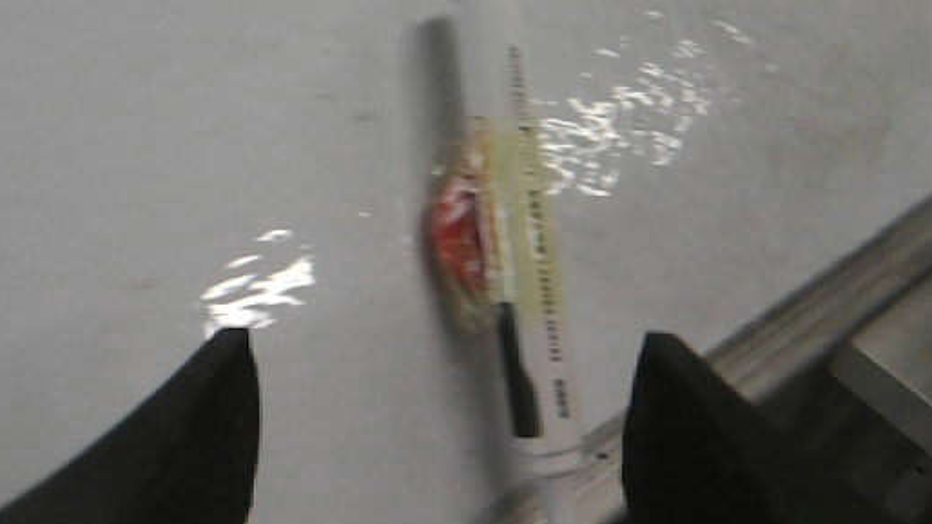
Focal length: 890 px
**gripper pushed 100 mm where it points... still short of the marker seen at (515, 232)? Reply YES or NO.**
NO

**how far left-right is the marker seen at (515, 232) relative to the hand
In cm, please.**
right 1.6

